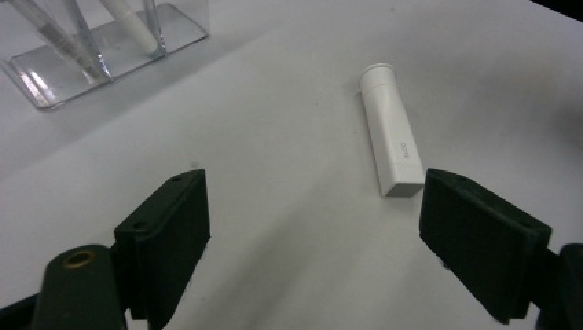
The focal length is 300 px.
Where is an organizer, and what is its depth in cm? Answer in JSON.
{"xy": [77, 43], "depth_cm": 16.3}
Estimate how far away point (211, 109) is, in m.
0.194
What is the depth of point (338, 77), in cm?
22.8
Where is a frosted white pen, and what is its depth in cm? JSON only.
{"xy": [399, 168], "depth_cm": 16.1}
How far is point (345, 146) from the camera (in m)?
0.192
